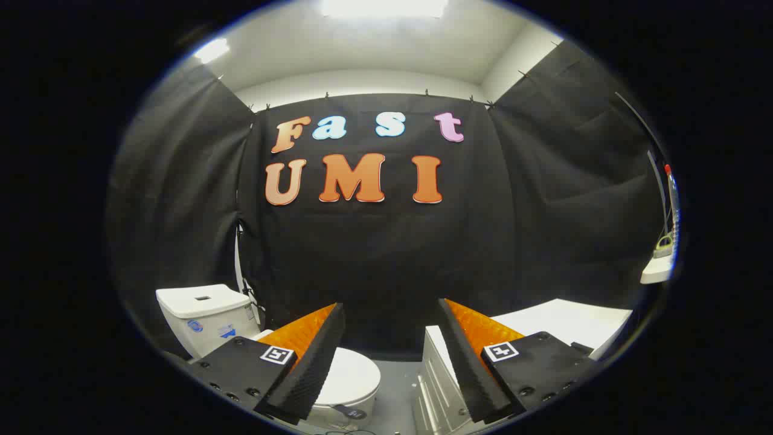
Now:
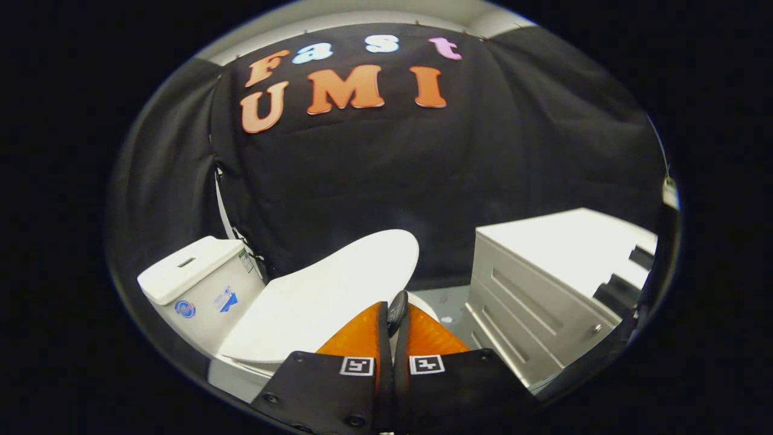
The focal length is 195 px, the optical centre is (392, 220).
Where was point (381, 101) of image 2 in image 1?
[382, 197]
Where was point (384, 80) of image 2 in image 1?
[387, 171]
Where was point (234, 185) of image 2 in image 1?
[251, 244]
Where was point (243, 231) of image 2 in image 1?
[251, 283]
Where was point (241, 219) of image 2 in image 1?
[252, 274]
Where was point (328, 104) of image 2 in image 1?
[336, 194]
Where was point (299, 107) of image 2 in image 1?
[313, 190]
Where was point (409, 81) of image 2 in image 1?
[409, 173]
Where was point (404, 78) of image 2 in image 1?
[405, 169]
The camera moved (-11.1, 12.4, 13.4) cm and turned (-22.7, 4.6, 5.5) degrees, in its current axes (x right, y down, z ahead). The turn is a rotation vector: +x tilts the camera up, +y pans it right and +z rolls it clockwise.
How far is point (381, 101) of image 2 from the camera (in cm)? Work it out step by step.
Same point in image 1: (382, 197)
Lens distortion: too large to triangulate
Depth: about 76.0 cm
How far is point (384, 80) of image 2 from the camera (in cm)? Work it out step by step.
Same point in image 1: (387, 171)
Lens distortion: too large to triangulate
Depth: about 71.4 cm
